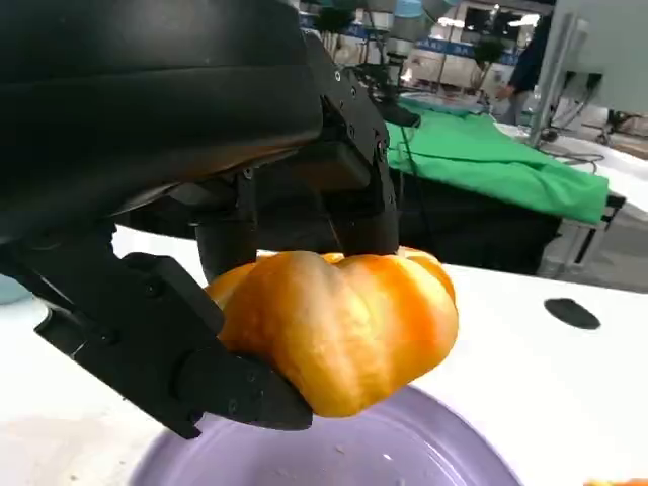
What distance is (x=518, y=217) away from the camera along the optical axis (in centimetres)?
65.3

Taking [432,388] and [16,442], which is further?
[432,388]

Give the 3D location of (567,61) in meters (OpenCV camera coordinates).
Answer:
(0.649, -0.502, 1.075)

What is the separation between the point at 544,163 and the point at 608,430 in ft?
1.678

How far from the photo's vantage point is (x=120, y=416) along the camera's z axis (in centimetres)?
23.9

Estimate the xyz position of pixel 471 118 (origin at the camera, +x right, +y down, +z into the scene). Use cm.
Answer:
(43.6, -38.8, 122.1)

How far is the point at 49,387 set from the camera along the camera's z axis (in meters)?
0.249

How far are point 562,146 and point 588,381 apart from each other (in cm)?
107.2

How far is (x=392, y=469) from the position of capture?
22.8 centimetres

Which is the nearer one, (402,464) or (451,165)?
(402,464)

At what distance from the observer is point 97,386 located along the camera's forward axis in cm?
25.6

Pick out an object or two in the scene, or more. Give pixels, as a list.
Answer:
- roll (339, 319)

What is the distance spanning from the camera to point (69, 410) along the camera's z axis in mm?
237

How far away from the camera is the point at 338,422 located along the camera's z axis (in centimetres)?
24.9

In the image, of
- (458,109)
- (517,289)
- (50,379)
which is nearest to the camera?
(50,379)

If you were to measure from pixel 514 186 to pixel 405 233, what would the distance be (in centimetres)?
18.7

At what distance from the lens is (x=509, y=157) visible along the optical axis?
693mm

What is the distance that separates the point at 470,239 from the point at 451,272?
0.206m
